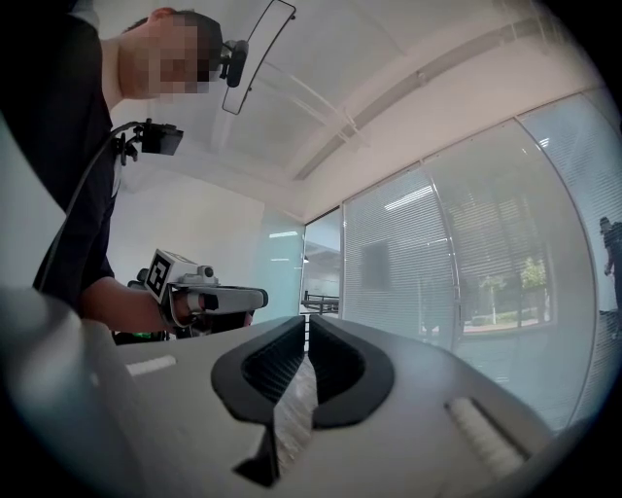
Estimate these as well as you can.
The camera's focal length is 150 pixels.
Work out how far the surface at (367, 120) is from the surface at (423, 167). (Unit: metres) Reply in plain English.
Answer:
distance from the surface at (367, 120) to the surface at (423, 167) is roughly 1.30 m
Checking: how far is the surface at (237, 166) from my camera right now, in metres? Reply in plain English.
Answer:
The picture puts the surface at (237, 166) at a depth of 2.26 m.
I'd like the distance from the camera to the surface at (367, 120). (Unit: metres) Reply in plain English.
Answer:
The depth of the surface at (367, 120) is 1.66 m.
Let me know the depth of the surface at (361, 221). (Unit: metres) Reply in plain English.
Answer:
As far as I can tell, the surface at (361, 221) is 1.55 m from the camera.
